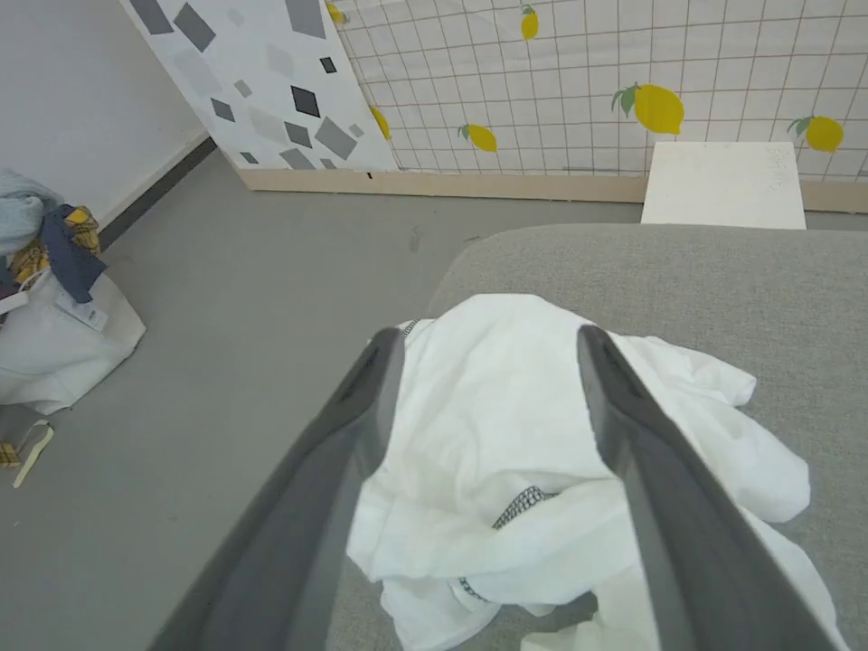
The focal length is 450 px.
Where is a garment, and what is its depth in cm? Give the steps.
Position in the image: (77, 268)
Opposite edges: (49, 212), (89, 287)
Apparent span = sqrt((89 - 49)**2 + (287 - 212)**2) = 85 px
Real span ~ 16.3 cm
Depth = focal length * real span / apparent span = 450 * 16.3 / 85 = 86.3 cm
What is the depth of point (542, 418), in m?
0.206
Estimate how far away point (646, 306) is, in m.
0.317
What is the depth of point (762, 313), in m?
0.289
